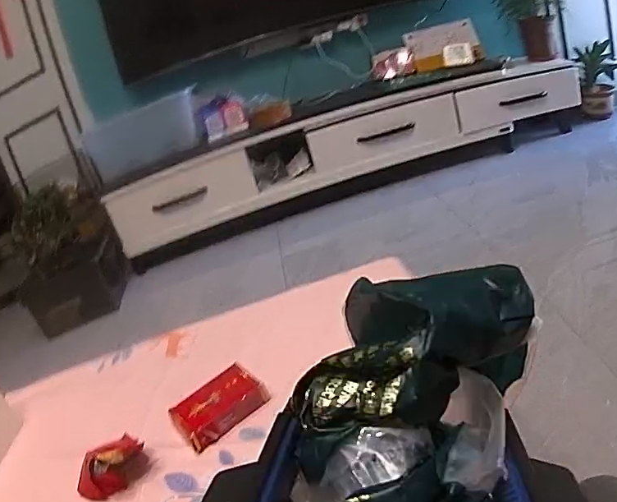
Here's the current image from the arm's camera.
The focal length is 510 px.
Query: Need depth of the crumpled dark green plastic bag at (x=404, y=413) from the camera. (Unit: centimetres) Answer in JSON.
Result: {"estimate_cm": 10}
Query: Please identify which of point (x=568, y=385) and point (x=535, y=2) is nearest the camera. Answer in JSON.
Result: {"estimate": "point (x=568, y=385)"}
Query: Does the camera see point (x=292, y=271) from a shorter distance than point (x=613, y=326)? Answer in JSON.
Result: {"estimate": false}
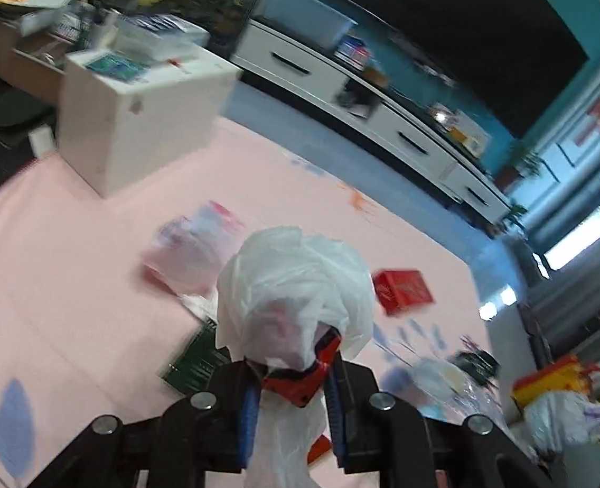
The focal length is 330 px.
Query: Need depth of the white plastic bag at (x=297, y=289) from the camera. (Unit: centimetres) Answer in JSON.
Result: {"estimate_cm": 10}
Query: Please identify which of the pink mat at (x=38, y=289) and point (x=361, y=447) is nearest the camera. Answer in JSON.
Result: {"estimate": "point (x=361, y=447)"}
Query: Does the camera see point (x=400, y=205) from a shorter distance than point (x=435, y=291)? Answer in JSON.
Result: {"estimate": false}
